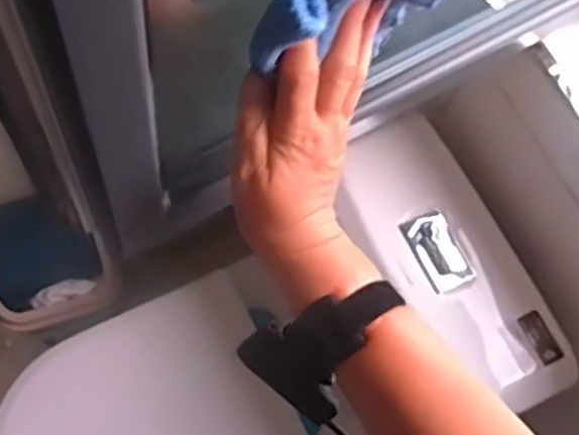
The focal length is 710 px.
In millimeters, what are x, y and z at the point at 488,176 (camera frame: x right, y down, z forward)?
(229, -47, 856)

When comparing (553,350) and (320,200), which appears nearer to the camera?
(320,200)

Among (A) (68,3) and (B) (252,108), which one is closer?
(A) (68,3)

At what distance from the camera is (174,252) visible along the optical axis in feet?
3.837

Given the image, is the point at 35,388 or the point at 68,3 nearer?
the point at 68,3

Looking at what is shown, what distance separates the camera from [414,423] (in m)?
0.385

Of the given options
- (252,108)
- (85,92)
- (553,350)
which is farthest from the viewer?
(553,350)

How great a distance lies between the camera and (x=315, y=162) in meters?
0.411

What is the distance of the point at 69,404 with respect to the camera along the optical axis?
3.232ft

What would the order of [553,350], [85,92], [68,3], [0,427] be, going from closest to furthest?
[68,3], [85,92], [553,350], [0,427]

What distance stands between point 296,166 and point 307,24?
8.9cm

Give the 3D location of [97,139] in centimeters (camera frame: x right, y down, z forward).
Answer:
(-9.4, -3.8, 34.2)

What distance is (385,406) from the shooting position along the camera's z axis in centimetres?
39.8

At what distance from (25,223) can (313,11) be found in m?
0.909

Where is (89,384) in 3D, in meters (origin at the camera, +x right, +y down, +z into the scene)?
(-0.287, 0.239, 0.993)

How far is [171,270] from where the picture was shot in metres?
1.178

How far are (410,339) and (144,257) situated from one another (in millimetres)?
827

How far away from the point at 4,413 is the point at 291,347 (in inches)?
26.97

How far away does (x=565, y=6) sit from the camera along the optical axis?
0.608 metres

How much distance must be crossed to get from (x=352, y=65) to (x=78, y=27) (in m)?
0.179

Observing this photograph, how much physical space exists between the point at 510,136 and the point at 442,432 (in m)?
0.523

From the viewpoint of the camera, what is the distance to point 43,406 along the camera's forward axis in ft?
3.209

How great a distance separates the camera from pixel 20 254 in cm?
113.5
